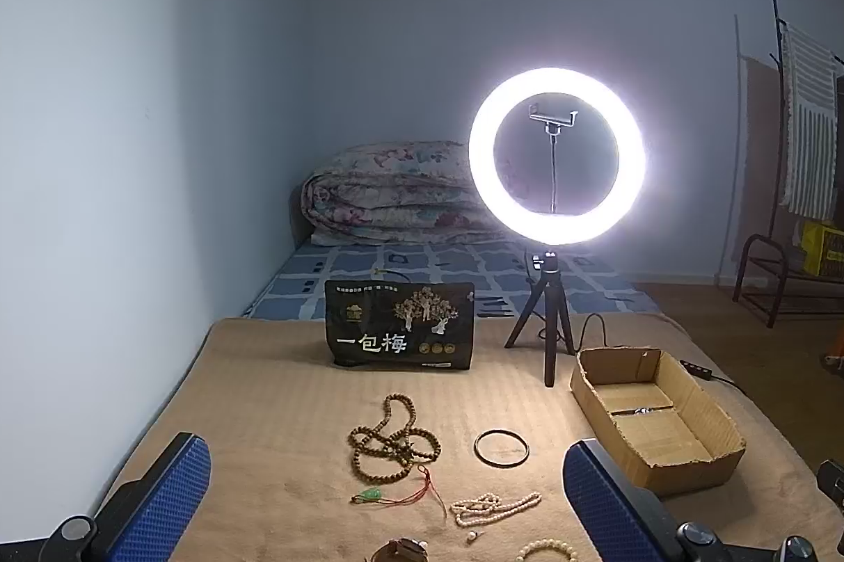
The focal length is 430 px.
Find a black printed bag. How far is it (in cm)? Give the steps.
Pixel: (401, 323)
Edge pixels: (326, 321), (473, 326)
Size in pixels = sqrt((473 - 326)^2 + (326 - 321)^2) = 147 px
Real size: about 23.3 cm
Depth = focal length * real size / size in pixels = 430 * 23.3 / 147 = 68.2 cm
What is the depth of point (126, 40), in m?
0.428
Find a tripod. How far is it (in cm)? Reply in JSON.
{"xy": [548, 285], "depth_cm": 63.4}
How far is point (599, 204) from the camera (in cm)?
55.3
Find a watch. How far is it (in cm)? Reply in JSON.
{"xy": [405, 549], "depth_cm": 36.6}
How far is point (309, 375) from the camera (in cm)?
67.7
